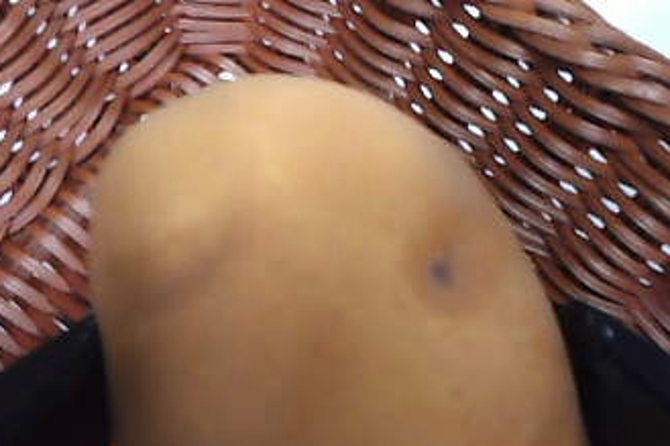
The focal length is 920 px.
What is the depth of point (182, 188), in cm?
10.2
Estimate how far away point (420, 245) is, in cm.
10.2
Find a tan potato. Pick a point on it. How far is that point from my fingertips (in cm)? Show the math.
Where the fingertips would meet: pixel (344, 335), depth: about 13.3 cm
Tan potato: pixel (341, 353), depth: about 9.5 cm
Forward = object depth - fingertip depth = 9.5 - 13.3 = -3.8 cm
Right of the fingertips: about 0.0 cm
Down from the fingertips: about -0.6 cm
Straight-line distance = sqrt(forward^2 + right^2 + down^2) = sqrt((-3.8)^2 + 0.0^2 + (-0.6)^2) = 3.8 cm
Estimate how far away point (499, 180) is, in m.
0.241
